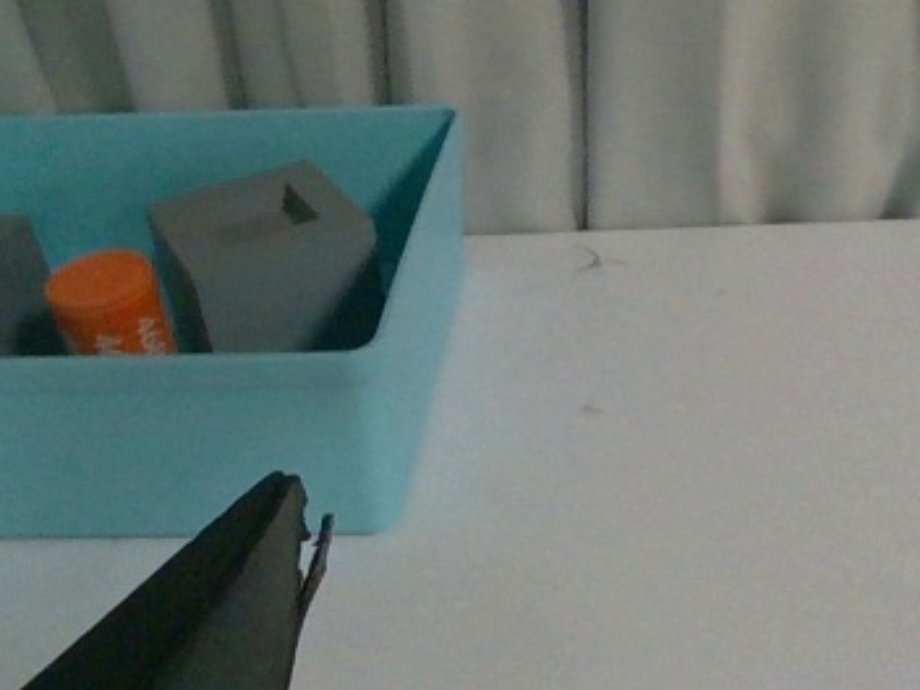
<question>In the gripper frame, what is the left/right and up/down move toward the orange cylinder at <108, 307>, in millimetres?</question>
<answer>224 millimetres left; 180 millimetres down</answer>
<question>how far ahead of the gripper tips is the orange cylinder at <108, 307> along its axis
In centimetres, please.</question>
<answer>30.3 centimetres</answer>
